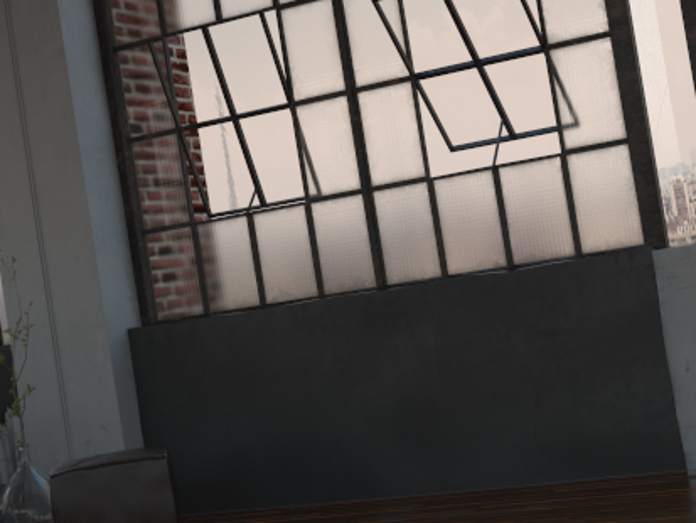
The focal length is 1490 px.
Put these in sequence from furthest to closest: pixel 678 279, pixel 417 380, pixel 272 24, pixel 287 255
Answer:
pixel 272 24, pixel 287 255, pixel 417 380, pixel 678 279

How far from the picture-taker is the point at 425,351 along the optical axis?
644cm

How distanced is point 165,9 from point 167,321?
1.49 metres

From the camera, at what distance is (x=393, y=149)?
21.8 ft

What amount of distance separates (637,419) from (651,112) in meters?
27.5

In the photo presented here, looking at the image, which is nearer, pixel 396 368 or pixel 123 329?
pixel 396 368

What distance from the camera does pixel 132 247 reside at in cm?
721

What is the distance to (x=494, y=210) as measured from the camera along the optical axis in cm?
645

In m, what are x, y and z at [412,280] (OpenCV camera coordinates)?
(0.28, 0.09, 6.61)

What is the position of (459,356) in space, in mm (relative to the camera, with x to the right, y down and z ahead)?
(473, 405, 6376)

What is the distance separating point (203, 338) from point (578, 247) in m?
1.80

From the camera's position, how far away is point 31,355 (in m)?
7.13

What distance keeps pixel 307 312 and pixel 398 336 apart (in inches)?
17.5

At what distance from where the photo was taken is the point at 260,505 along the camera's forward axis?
6.82 m

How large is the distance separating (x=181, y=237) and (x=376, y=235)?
3.37 ft

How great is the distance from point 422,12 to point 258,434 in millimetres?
2039

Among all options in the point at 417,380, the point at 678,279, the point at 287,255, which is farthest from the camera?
the point at 287,255

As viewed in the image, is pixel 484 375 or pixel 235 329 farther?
pixel 235 329

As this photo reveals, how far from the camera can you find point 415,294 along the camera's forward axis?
646 cm

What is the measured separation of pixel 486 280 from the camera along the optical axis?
6.31m

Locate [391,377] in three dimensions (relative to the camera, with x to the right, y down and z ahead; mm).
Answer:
(190, 502, 6513)

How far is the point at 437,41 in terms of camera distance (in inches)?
252

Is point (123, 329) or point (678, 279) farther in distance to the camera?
point (123, 329)
